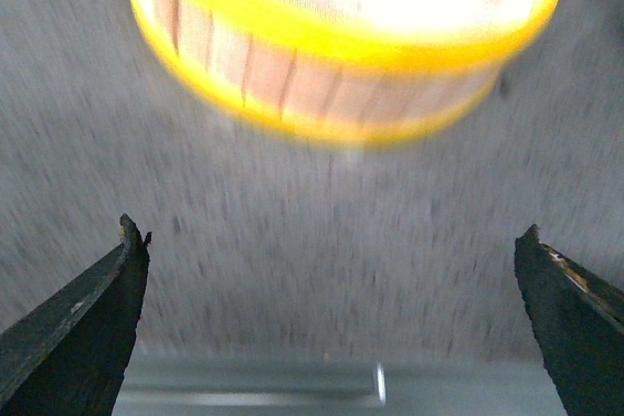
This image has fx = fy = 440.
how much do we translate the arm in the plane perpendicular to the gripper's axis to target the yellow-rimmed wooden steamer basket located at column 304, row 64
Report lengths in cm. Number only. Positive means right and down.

[-0.3, -1.9]

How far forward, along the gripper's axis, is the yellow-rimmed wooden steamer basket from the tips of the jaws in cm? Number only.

7.8

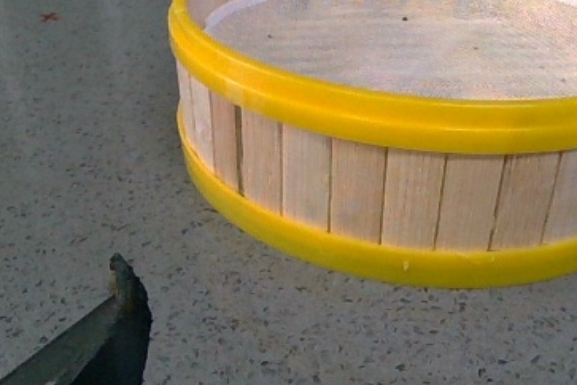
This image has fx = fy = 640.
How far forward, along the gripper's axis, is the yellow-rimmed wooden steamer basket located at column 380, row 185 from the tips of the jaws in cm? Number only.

8.8

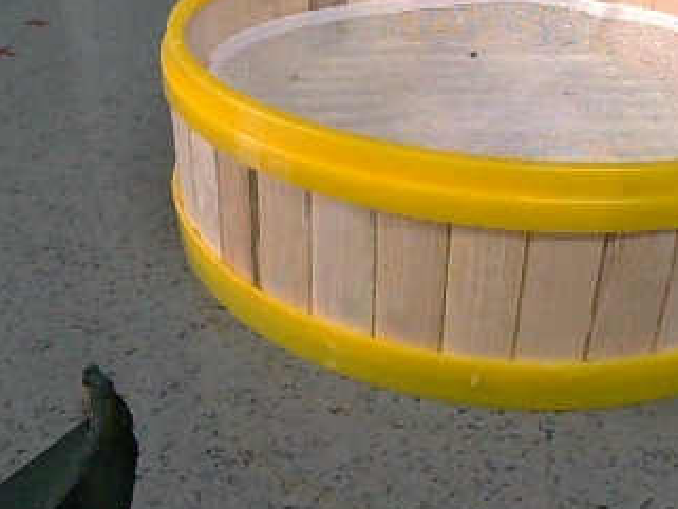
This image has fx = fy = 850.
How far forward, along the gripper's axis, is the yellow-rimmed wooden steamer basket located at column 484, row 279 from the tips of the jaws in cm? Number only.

8.8

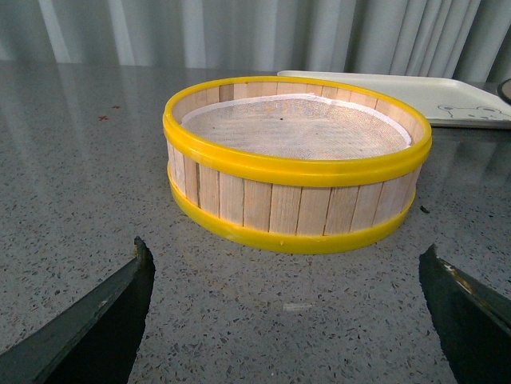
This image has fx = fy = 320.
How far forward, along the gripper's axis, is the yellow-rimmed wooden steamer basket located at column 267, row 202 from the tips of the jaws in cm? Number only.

8.9

